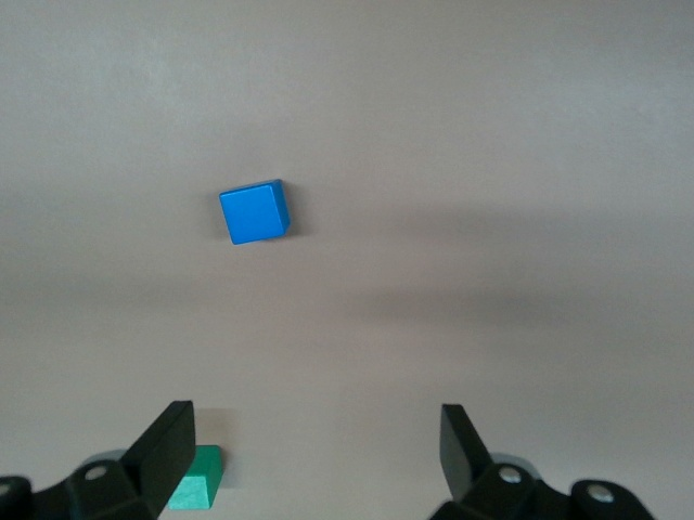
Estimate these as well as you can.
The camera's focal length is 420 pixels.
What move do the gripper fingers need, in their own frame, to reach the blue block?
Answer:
Along the gripper's own axes, the blue block is offset from the fingertips by 7.2 cm left, 7.8 cm up and 22.7 cm forward.
